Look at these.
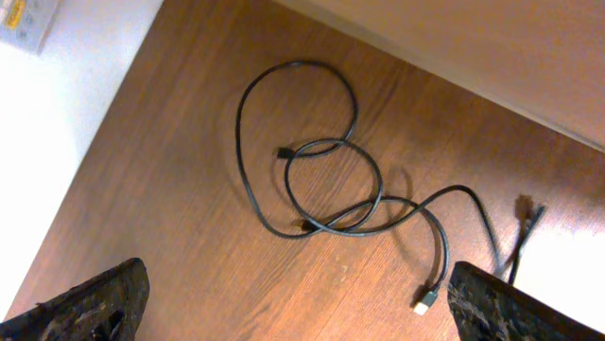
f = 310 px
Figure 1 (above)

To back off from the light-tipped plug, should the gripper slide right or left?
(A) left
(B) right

A

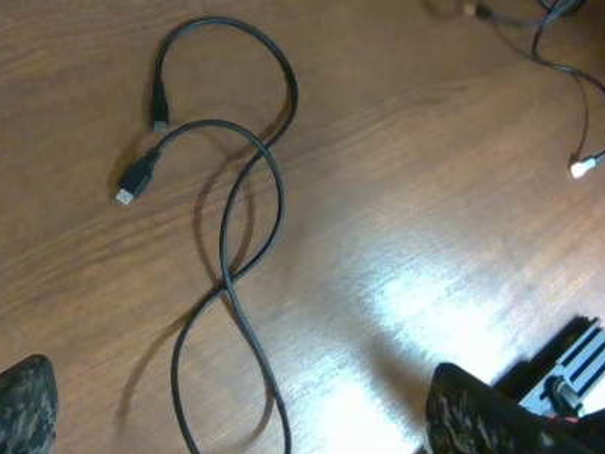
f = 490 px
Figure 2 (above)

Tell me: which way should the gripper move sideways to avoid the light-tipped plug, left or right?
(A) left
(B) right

B

